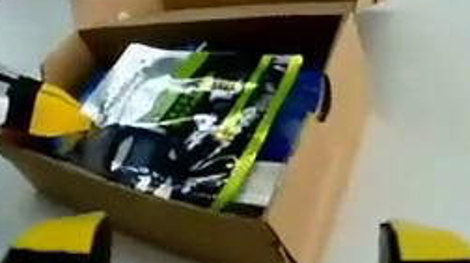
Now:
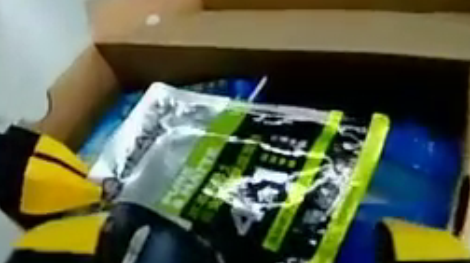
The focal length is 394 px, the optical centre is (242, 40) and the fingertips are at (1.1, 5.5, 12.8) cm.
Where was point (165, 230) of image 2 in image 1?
[145, 136]
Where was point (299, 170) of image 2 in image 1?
[241, 91]
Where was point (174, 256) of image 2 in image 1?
[153, 151]
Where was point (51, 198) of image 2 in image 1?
[54, 123]
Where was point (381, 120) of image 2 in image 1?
[297, 59]
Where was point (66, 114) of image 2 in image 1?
[55, 82]
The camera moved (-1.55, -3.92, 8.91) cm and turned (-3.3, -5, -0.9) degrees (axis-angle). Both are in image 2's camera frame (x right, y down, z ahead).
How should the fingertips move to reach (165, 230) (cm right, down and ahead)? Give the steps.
Same point in image 1: (145, 136)
Lens distortion: too large to triangulate
Depth ~ 16.4 cm
Right of the camera ~ -3.6 cm
Down from the camera ~ 8.8 cm
Offset = (right, down, depth) - fingertips = (-3.6, 8.8, 16.4) - (1.1, 5.5, 12.8) = (-4.7, 3.3, 3.6) cm
If I closed now, would that point be between the fingertips? no
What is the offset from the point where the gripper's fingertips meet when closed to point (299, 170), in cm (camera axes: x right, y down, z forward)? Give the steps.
Same point in image 1: (241, 91)
Lens distortion: small
Without the rotation = (241, 91) rotated by (3.3, 5, 0.9) degrees = (275, 68)
Parallax in y = 68 - 170 = -102 px
Pixels from centre = 68 - 40 = 28 px
Depth = (focal length * move down - pixels from centre * move ahead) / parallax = (394 * (-3.92) - 28 * 8.91) / (-102) = (-1544.48 - 249.48) / (-102) = -1793.96 / (-102) = 17.6 cm
Right of the camera ~ 2.7 cm
Down from the camera ~ 6.1 cm
Offset = (right, down, depth) - fingertips = (2.7, 6.1, 17.6) - (1.1, 5.5, 12.8) = (1.6, 0.6, 4.8) cm
If I closed now, would that point be between the fingertips? no
